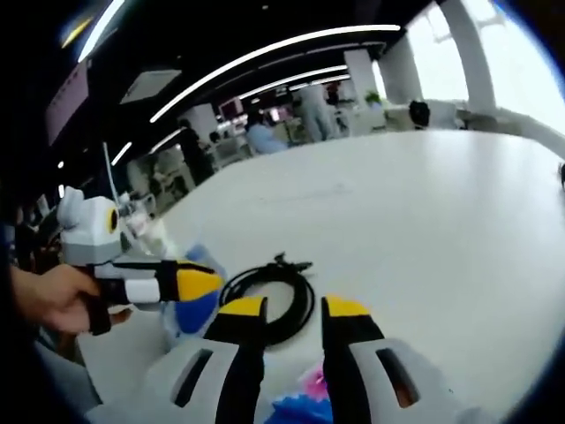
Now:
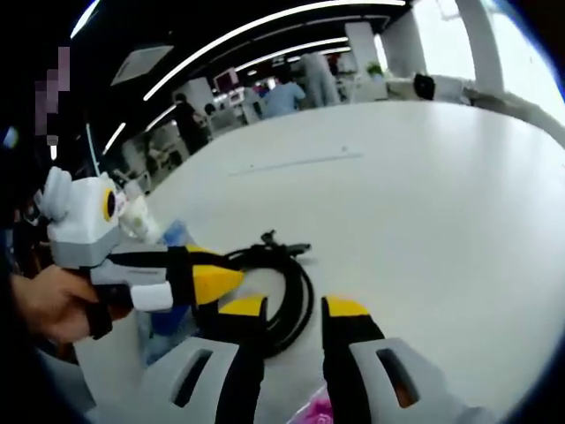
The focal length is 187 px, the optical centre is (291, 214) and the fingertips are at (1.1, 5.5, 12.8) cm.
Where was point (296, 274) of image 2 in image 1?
[302, 286]
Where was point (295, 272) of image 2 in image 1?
[301, 284]
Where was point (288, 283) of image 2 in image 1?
[296, 294]
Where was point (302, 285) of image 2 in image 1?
[307, 294]
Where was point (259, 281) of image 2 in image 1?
[271, 291]
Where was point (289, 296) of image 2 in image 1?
[296, 300]
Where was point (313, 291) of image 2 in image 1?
[315, 297]
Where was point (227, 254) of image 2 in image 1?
[245, 271]
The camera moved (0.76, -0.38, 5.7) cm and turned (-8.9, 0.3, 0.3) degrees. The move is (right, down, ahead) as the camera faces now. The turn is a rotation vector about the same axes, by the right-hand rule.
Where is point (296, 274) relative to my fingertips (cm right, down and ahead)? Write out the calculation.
Match in image 1: (302, 286)
Lens distortion: too large to triangulate
Depth ~ 15.0 cm
Right of the camera = (x - centre x) * depth / focal length = (296 - 291) * 15.0 / 187 = 0.4 cm
Down from the camera = (y - centre y) * depth / focal length = (274 - 214) * 15.0 / 187 = 4.8 cm
Offset = (right, down, depth) - fingertips = (0.4, 4.8, 15.0) - (1.1, 5.5, 12.8) = (-0.7, -0.7, 2.2) cm
Between the fingers? no
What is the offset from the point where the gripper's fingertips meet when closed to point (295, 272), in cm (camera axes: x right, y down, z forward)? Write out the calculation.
Match in image 1: (301, 284)
Lens distortion: too large to triangulate
Depth ~ 15.2 cm
Right of the camera = (x - centre x) * depth / focal length = (295 - 291) * 15.2 / 187 = 0.3 cm
Down from the camera = (y - centre y) * depth / focal length = (272 - 214) * 15.2 / 187 = 4.7 cm
Offset = (right, down, depth) - fingertips = (0.3, 4.7, 15.2) - (1.1, 5.5, 12.8) = (-0.8, -0.8, 2.4) cm
Between the fingers? no
